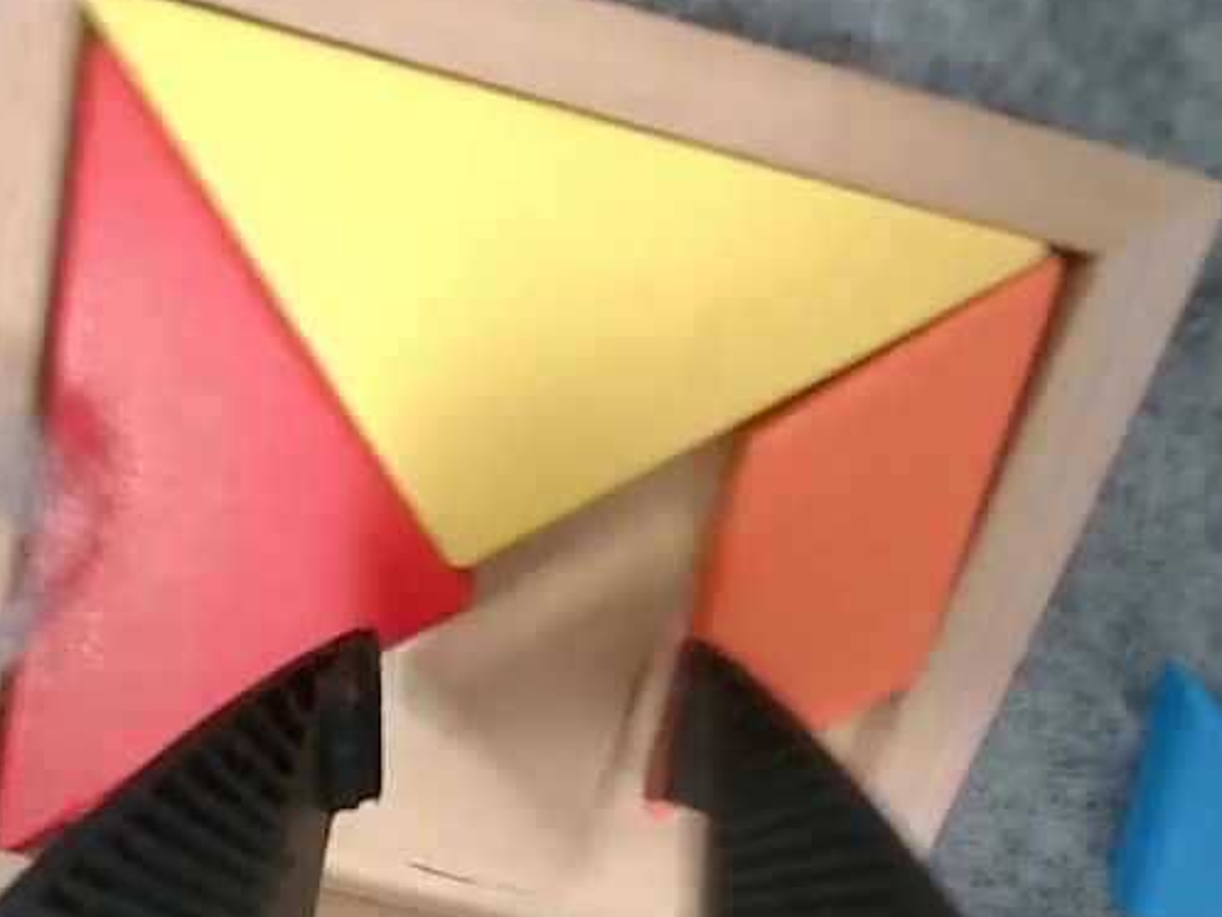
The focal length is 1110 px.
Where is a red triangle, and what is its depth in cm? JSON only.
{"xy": [229, 529], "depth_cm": 12.1}
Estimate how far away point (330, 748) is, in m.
0.109
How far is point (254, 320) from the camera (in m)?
0.114
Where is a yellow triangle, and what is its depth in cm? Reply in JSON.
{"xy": [542, 296], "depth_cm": 11.2}
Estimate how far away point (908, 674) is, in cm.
12.5
